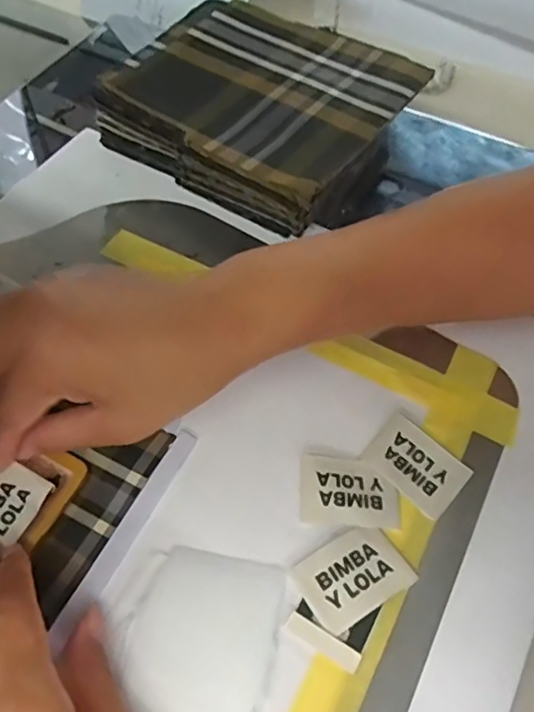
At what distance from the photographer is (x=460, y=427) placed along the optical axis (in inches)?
12.38

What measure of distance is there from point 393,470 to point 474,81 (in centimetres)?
36.0

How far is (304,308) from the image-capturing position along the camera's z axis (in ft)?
0.889

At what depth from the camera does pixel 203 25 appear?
42.9cm

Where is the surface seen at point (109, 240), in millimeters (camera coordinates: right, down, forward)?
(-102, -75, 385)

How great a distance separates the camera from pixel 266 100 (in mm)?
386

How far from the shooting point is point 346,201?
403mm

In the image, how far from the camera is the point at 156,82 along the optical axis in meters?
0.426

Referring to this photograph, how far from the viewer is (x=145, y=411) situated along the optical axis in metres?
0.262

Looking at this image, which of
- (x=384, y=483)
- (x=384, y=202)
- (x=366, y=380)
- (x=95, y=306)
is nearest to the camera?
(x=95, y=306)

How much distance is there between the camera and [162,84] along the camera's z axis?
427 mm

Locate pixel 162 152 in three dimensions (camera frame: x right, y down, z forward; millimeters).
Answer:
(-71, -137, 401)

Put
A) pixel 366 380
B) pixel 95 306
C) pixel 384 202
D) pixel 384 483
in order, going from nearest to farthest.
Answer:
pixel 95 306 → pixel 384 483 → pixel 366 380 → pixel 384 202

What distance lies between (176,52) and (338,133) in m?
0.136

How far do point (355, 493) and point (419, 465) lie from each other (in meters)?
0.037

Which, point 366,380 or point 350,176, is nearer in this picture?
point 366,380

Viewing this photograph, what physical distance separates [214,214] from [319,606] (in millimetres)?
254

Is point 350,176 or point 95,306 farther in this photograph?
point 350,176

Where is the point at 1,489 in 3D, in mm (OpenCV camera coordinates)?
(-131, 66, 294)

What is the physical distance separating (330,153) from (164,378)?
0.657 feet

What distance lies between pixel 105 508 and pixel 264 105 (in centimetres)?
26.7

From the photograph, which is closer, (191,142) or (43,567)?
(43,567)

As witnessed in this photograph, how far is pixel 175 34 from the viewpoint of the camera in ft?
1.400
